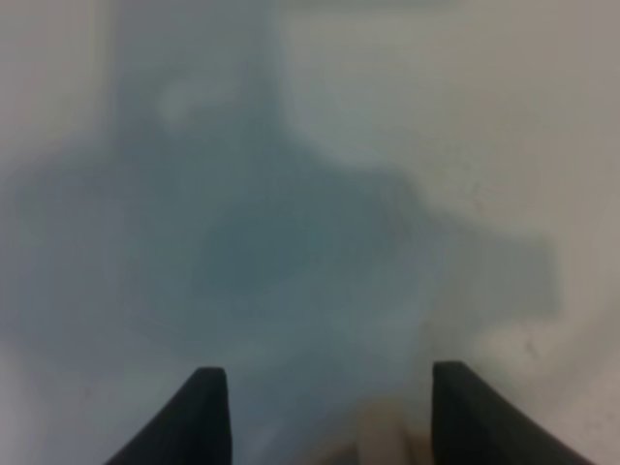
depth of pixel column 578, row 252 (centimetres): 19.1
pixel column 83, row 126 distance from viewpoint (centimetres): 19.5
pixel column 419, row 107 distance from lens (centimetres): 19.5
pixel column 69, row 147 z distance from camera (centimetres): 19.4
